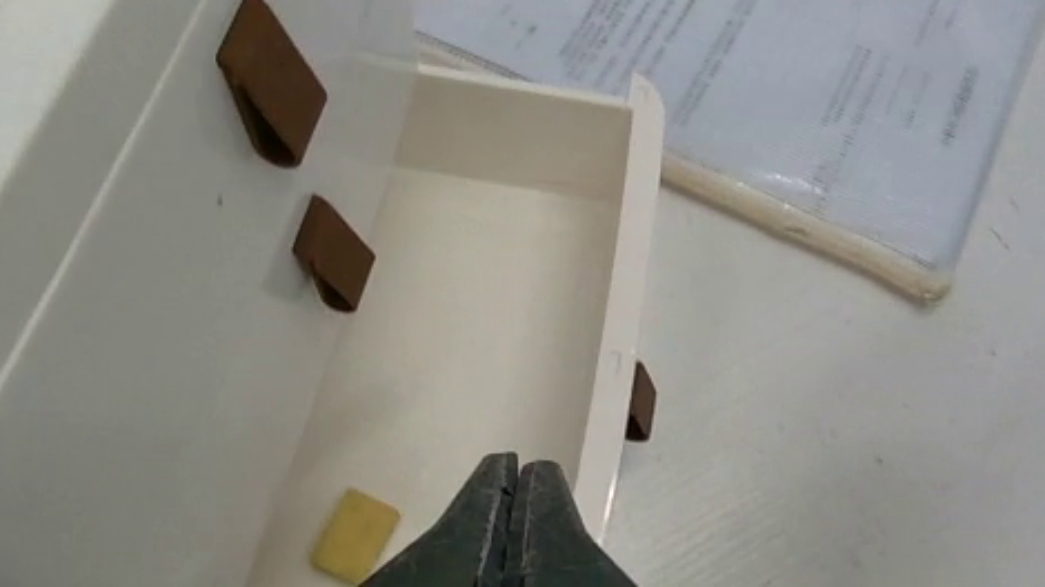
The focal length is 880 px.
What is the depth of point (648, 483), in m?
0.37
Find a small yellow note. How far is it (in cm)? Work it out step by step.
Pixel: (352, 530)
Opposite edges: (332, 577), (374, 498)
Apparent span = sqrt((374 - 332)^2 + (577 - 498)^2) = 89 px
Physical span ≈ 3.4 cm
Depth = focal length * physical span / apparent span = 880 * 3.4 / 89 = 33.6 cm
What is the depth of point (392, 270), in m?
0.41
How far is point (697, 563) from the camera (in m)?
0.36
